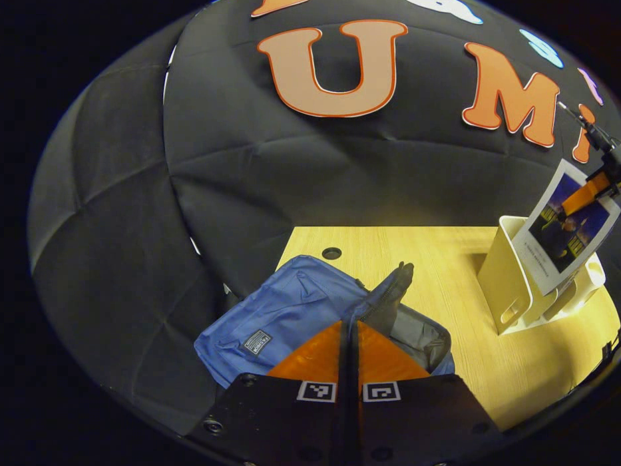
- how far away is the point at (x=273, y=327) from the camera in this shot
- 30.9 centimeters
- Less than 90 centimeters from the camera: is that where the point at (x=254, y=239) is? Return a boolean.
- True
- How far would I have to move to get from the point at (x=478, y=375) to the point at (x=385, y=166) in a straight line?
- 60.5 centimeters
